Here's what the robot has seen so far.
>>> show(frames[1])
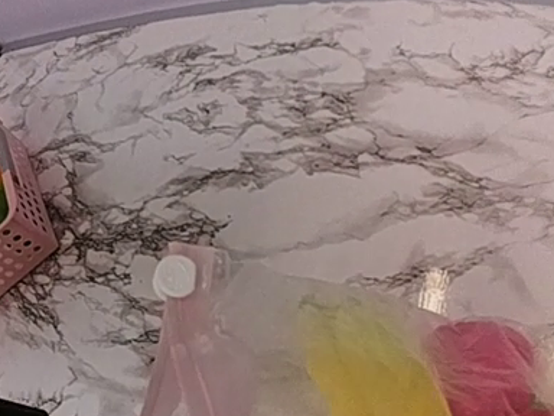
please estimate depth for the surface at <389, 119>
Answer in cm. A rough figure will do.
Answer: Around 44 cm
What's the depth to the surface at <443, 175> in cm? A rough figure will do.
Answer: Around 40 cm
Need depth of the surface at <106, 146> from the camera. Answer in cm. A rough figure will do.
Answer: Around 53 cm
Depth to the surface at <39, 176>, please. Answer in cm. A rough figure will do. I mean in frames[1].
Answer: Around 55 cm
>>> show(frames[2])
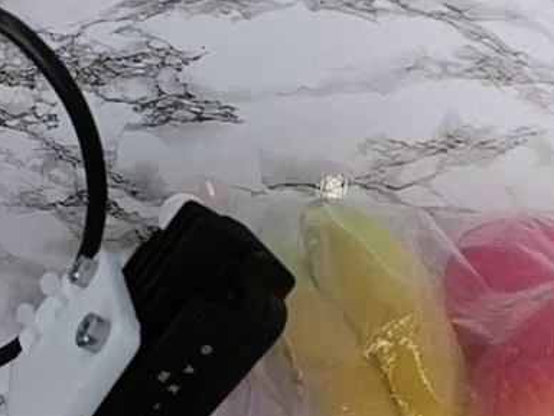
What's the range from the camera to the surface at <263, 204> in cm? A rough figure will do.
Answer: Around 28 cm
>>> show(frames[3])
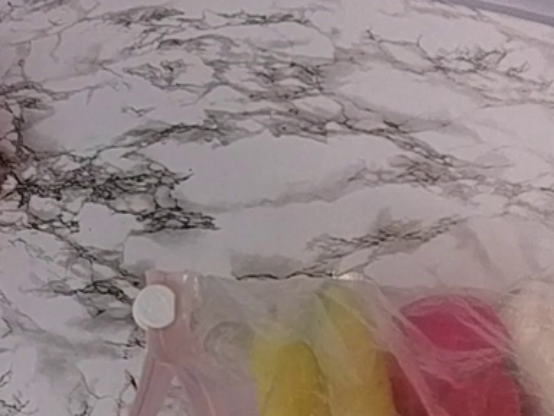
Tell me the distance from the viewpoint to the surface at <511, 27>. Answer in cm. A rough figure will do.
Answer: Around 49 cm
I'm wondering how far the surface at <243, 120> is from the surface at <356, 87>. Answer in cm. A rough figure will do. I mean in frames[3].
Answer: Around 11 cm
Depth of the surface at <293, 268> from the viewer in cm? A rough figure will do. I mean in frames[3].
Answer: Around 37 cm
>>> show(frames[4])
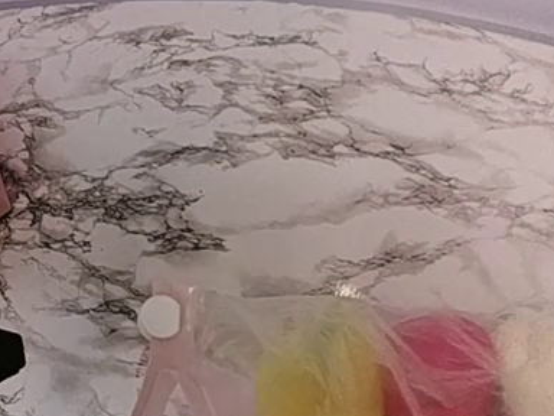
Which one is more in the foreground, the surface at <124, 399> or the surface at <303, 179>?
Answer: The surface at <124, 399>
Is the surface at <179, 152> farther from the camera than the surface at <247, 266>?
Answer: Yes
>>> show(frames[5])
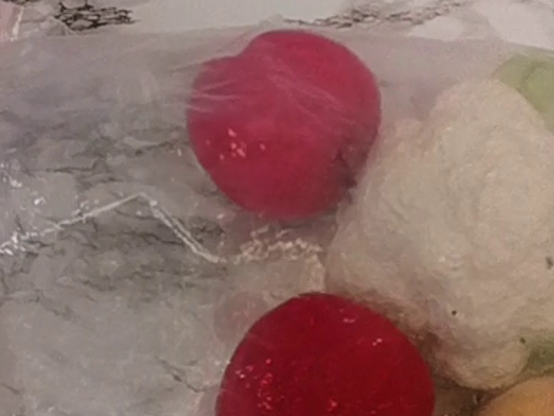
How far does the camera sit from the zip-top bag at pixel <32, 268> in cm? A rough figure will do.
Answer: Around 23 cm
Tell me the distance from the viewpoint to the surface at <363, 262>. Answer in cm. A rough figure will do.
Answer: Around 18 cm
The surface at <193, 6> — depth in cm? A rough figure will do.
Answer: Around 28 cm
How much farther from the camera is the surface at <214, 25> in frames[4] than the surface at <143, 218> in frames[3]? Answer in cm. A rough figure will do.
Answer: 15 cm
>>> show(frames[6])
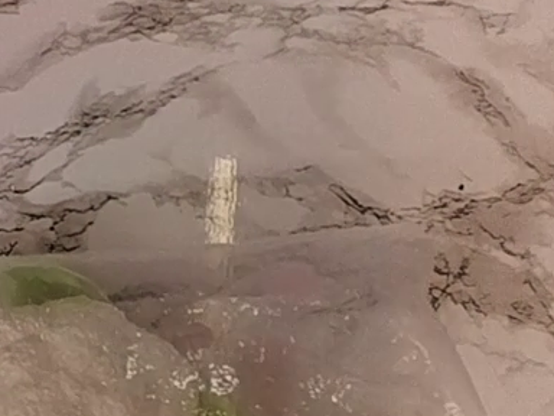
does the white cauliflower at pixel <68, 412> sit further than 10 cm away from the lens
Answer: Yes
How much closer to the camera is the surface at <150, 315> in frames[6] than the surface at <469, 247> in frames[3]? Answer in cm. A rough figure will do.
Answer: 15 cm
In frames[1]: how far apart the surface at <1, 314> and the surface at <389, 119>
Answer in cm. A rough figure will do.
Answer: Around 44 cm
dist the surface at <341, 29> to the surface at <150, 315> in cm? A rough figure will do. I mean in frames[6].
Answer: Around 18 cm
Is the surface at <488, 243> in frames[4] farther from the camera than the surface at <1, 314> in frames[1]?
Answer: No
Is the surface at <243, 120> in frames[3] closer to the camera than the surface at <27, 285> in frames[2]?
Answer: No
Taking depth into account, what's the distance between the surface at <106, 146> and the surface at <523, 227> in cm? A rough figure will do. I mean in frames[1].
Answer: Around 43 cm
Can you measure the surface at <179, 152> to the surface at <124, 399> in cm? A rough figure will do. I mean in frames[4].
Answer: Around 23 cm
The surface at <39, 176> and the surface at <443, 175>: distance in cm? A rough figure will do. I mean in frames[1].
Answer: Around 45 cm
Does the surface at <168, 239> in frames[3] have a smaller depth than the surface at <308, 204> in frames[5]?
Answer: No
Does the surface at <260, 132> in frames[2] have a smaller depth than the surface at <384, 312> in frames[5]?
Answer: No
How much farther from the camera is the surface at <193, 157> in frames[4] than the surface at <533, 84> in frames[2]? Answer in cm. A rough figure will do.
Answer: 14 cm
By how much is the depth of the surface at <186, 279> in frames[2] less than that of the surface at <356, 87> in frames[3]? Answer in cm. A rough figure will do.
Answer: 36 cm
